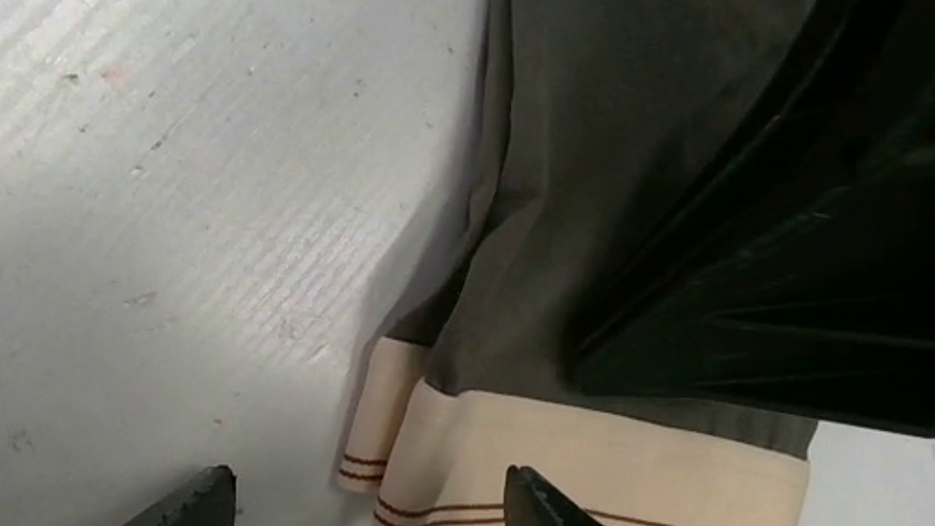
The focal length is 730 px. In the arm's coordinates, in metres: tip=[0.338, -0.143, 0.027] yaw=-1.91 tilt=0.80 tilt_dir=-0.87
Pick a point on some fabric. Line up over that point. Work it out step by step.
Fabric: pixel (642, 26)
Going straight down, the gripper lands at: (339, 455)
Error right in the picture ≈ 0.082 m
Error up in the picture ≈ 0.101 m
Picture right, in the arm's axes = (cos(yaw), sin(yaw)) = (cos(-1.91), sin(-1.91)) = (-0.333, -0.943)
Picture up, in the arm's axes = (-sin(yaw), cos(yaw)) = (0.943, -0.333)
Move = error right × picture right + error up × picture up = 0.082 × (-0.333, -0.943) + 0.101 × (0.943, -0.333) = (0.068, -0.111) m
Goal = tip + move = (0.338, -0.143) + (0.068, -0.111) = (0.406, -0.254) m
Distance to move = √(0.068² + (-0.111)²) = 0.130 m
Already lined up (within 0.02 m)? 0.130 ≥ 0.02, so no
